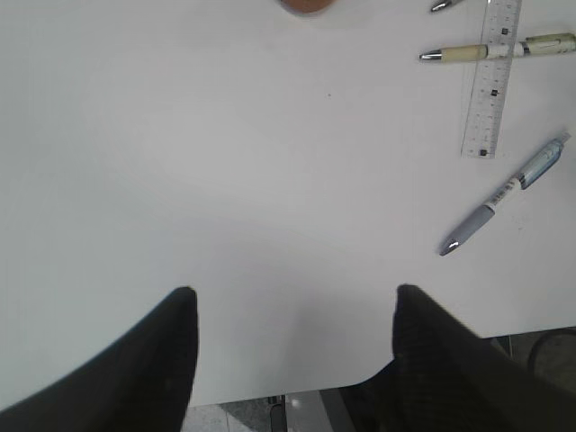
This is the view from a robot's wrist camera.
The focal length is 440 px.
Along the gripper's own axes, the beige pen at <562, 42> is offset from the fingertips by 0.22 m right, 0.06 m up and 0.30 m forward.
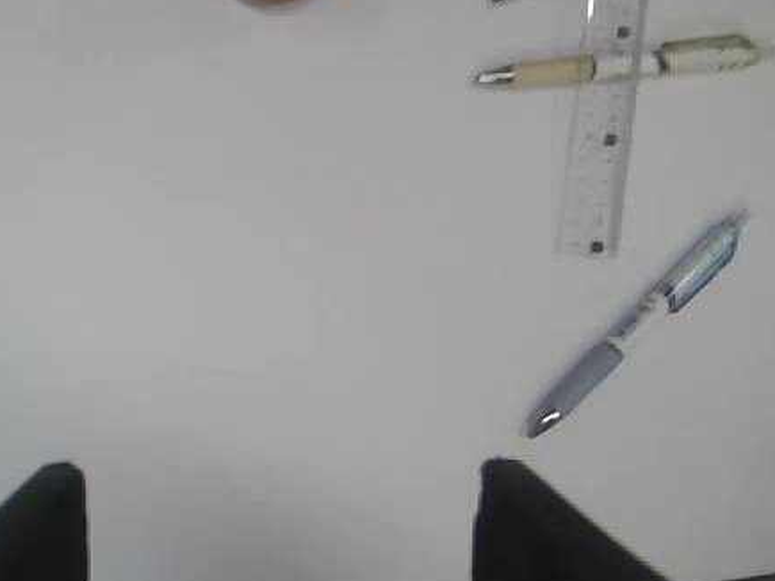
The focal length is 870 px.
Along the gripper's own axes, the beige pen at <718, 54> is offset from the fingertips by 0.21 m right, 0.03 m up and 0.33 m forward.
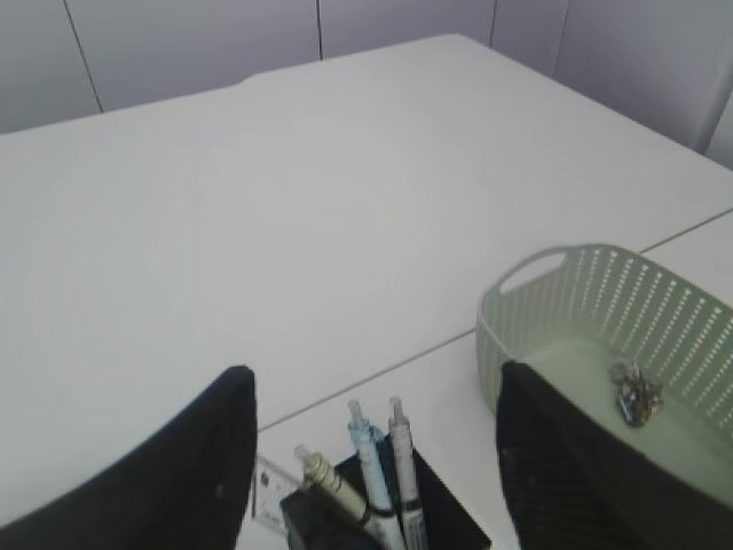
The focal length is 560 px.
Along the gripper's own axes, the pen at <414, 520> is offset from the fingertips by 0.02 m right, 0.14 m down and 0.11 m forward.
